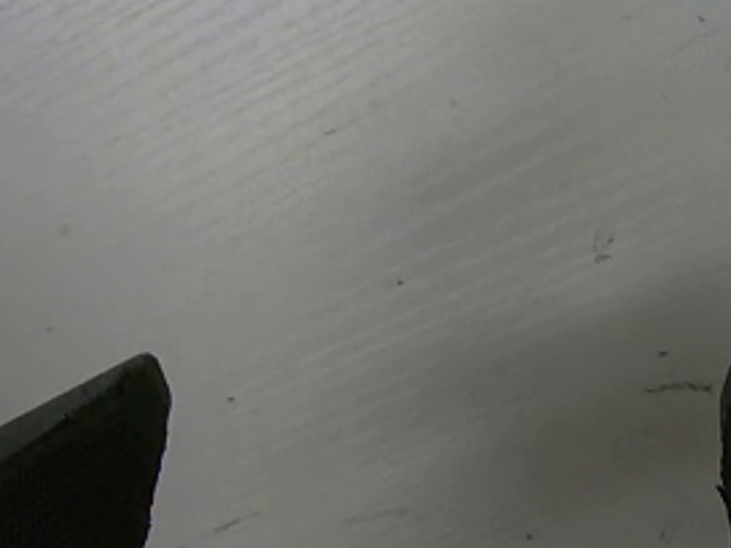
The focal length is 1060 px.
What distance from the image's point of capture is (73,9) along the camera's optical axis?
242 millimetres

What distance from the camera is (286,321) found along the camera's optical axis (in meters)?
0.250

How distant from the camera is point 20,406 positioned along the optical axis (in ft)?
0.864

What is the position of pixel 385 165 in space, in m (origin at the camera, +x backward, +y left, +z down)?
(-0.239, -0.005, -0.025)

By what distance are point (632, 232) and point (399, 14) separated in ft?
0.234

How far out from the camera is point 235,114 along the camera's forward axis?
0.793ft

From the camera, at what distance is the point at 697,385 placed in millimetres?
239

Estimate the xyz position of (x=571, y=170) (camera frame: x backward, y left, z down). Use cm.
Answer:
(-23.3, -4.6, -2.3)

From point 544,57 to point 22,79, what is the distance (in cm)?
11.8

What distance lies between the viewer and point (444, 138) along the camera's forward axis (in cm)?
23.6

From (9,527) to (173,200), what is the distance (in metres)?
0.148

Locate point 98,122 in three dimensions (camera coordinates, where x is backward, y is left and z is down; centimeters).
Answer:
(-24.6, 6.0, -3.4)

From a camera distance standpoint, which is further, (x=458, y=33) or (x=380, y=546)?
(x=380, y=546)

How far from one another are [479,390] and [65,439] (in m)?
0.141

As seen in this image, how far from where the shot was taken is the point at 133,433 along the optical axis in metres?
0.140

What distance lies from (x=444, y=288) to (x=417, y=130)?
0.037m

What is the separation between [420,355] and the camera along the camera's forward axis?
0.247m

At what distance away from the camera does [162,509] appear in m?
0.264

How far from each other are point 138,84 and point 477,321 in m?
0.093
